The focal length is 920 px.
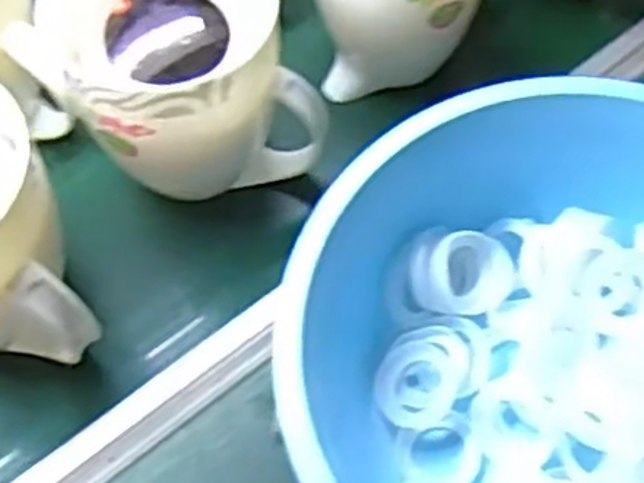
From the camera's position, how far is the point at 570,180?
0.68 metres

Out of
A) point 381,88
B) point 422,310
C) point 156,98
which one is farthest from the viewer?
point 381,88

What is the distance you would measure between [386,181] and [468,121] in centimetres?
7.5

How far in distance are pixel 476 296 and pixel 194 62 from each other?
267 mm

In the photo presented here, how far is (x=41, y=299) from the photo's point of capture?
60.4cm

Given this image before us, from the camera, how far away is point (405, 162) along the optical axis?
62.5 centimetres

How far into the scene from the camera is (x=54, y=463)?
66.5cm

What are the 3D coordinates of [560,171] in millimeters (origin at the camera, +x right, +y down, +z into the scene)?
(179, -52, 674)

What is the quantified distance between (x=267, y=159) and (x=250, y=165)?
0.01 m

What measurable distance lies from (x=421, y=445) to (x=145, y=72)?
1.045 ft

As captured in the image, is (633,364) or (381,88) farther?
(381,88)

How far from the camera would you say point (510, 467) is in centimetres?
60.8

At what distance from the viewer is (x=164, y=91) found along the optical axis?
23.19 inches

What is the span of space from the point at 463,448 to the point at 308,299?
0.558ft

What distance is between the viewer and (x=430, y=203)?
66.2 cm

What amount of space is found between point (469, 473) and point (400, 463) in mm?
49

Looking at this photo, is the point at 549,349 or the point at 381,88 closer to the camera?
the point at 549,349

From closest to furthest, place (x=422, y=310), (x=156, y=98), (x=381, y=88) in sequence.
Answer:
(x=156, y=98) → (x=422, y=310) → (x=381, y=88)

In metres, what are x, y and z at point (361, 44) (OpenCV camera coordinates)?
(0.033, -0.162, 0.745)

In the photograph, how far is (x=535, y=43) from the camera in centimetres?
86.5

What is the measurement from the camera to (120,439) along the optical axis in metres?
0.67

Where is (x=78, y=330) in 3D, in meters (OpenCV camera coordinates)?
(-0.157, 0.056, 0.640)
